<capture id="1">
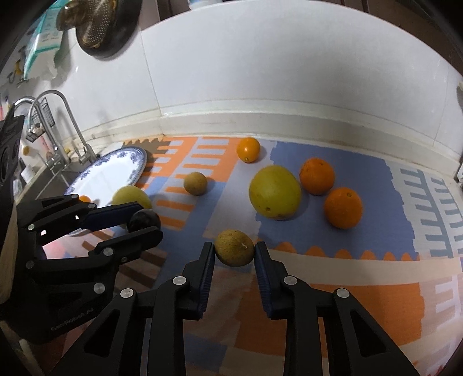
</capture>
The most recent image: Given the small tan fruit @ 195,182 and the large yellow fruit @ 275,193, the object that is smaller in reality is the small tan fruit.
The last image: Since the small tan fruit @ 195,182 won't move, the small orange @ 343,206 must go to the left in the image to meet it.
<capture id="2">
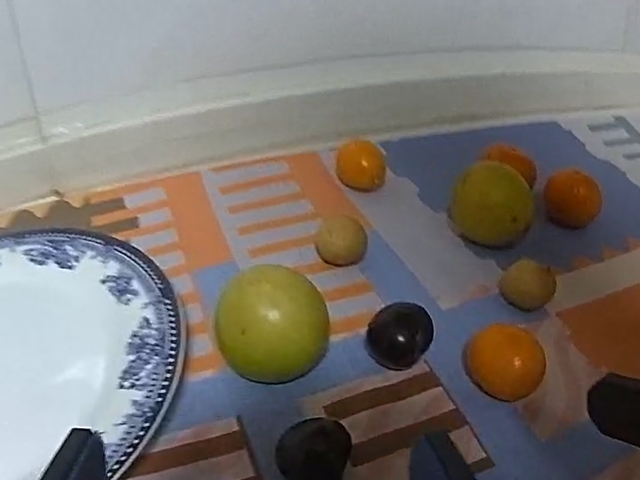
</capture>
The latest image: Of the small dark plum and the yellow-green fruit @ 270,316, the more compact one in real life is the small dark plum.
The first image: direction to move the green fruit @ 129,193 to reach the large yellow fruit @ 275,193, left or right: right
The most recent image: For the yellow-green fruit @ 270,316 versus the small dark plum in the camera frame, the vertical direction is up.
